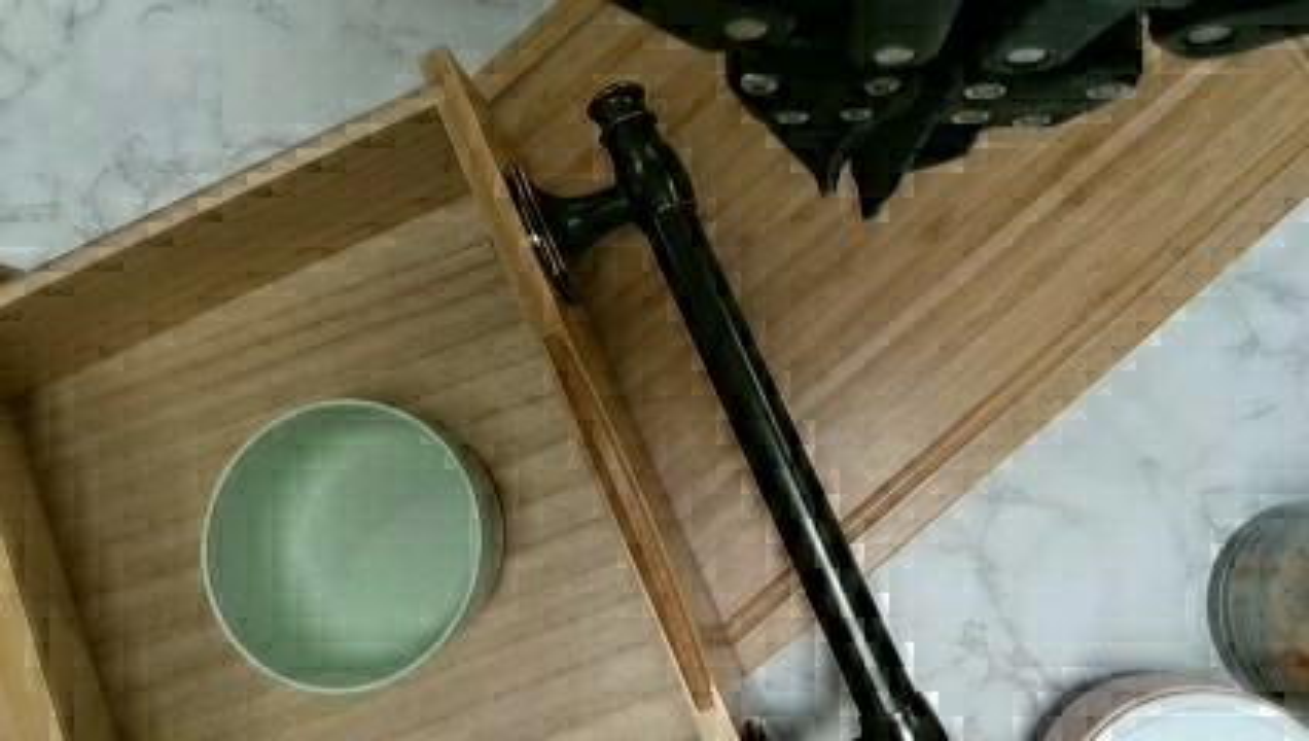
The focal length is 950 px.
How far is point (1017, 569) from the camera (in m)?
0.413
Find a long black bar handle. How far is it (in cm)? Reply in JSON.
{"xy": [742, 384], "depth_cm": 35.4}
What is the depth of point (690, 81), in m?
0.441
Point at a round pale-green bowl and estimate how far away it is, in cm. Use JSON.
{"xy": [353, 544], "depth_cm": 41.0}
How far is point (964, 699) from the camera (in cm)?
40.8
